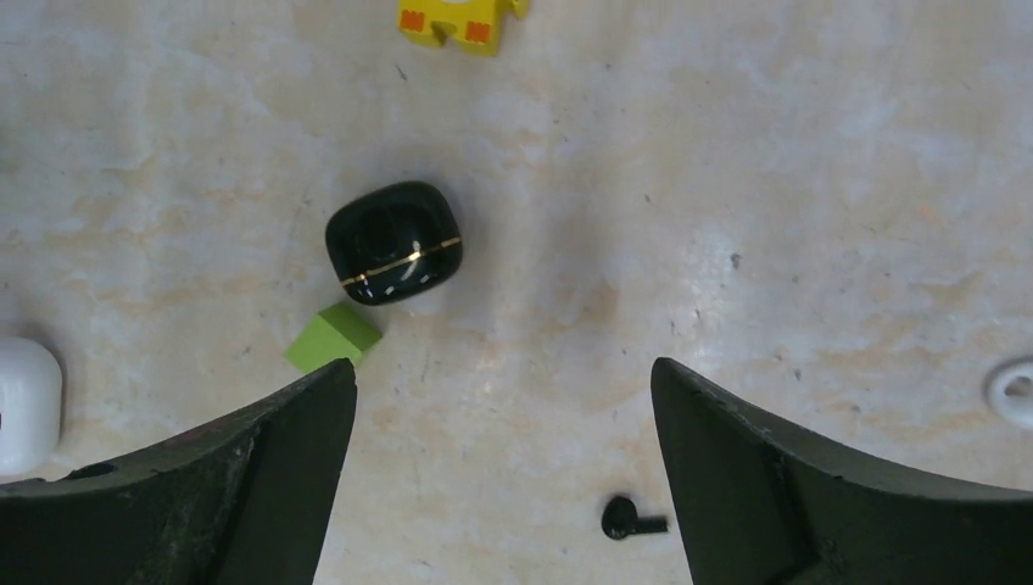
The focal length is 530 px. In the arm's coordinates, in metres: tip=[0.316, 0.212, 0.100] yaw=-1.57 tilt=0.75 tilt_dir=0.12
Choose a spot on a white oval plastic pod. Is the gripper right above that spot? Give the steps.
White oval plastic pod: at (31, 371)
Spot straight below the gripper: (526, 320)
Error right in the image ~ -0.227 m
Error up in the image ~ -0.028 m
Image right, in the arm's axes = (cos(yaw), sin(yaw)) = (cos(-1.57), sin(-1.57)) = (0.001, -1.000)
Image up, in the arm's axes = (-sin(yaw), cos(yaw)) = (1.000, 0.001)
Move = error right * image right + error up * image up = -0.227 * (0.001, -1.000) + (-0.028) * (1.000, 0.001) = (-0.028, 0.227) m
New position = tip + move = (0.316, 0.212) + (-0.028, 0.227) = (0.288, 0.439) m
Length of the move = sqrt((-0.028)**2 + 0.227**2) = 0.229 m
Lined up (within 0.02 m)? 0.229 >= 0.02, so no
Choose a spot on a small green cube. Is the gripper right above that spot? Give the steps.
Small green cube: at (339, 335)
Spot straight below the gripper: (526, 320)
Error right in the image ~ -0.074 m
Error up in the image ~ -0.004 m
Image right, in the arm's axes = (cos(yaw), sin(yaw)) = (cos(-1.57), sin(-1.57)) = (0.001, -1.000)
Image up, in the arm's axes = (-sin(yaw), cos(yaw)) = (1.000, 0.001)
Move = error right * image right + error up * image up = -0.074 * (0.001, -1.000) + (-0.004) * (1.000, 0.001) = (-0.004, 0.074) m
New position = tip + move = (0.316, 0.212) + (-0.004, 0.074) = (0.312, 0.286) m
Length of the move = sqrt((-0.004)**2 + 0.074**2) = 0.074 m
Lined up (within 0.02 m)? 0.074 >= 0.02, so no
